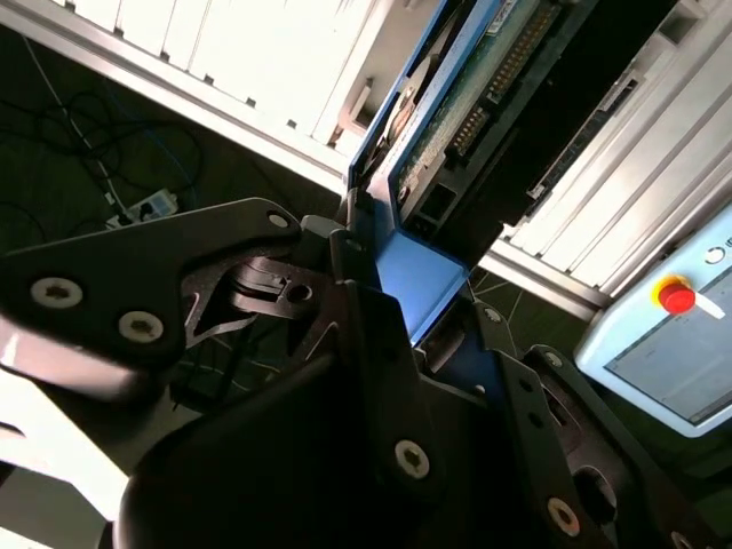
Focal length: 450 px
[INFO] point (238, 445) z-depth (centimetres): 6.2
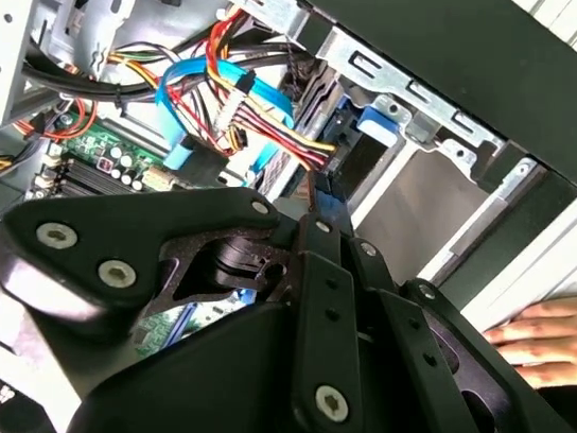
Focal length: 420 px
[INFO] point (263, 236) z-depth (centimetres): 11.5
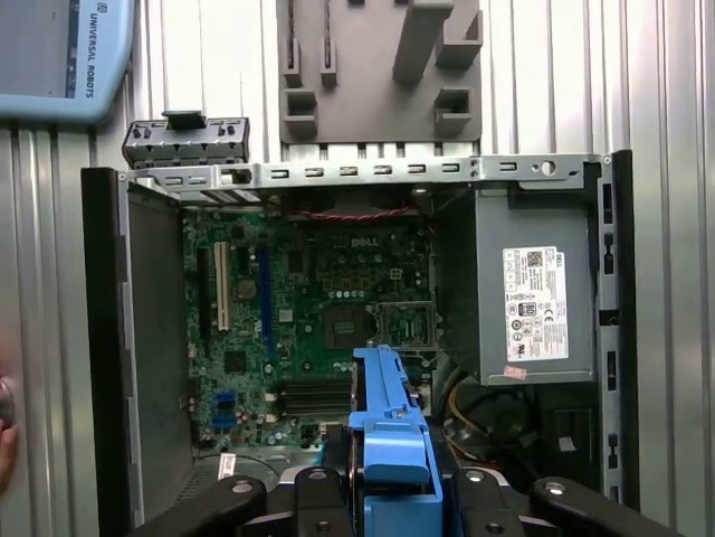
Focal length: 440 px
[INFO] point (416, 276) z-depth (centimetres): 44.2
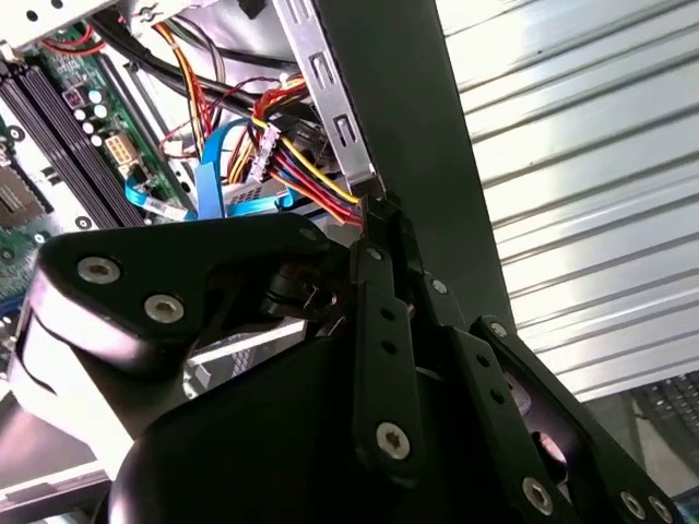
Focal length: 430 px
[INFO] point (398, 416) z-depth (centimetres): 7.0
